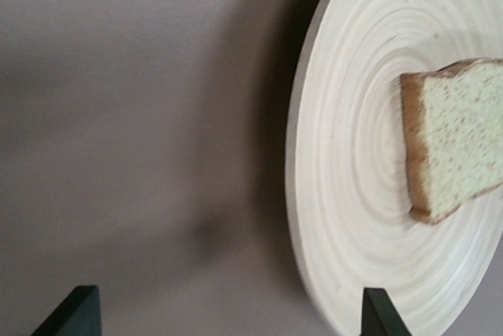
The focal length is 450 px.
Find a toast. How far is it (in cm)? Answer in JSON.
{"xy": [468, 141], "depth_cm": 35.3}
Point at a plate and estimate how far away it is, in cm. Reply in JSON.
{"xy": [347, 153], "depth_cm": 28.9}
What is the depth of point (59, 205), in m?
0.182
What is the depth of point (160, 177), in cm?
21.3
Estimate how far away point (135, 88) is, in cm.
20.1
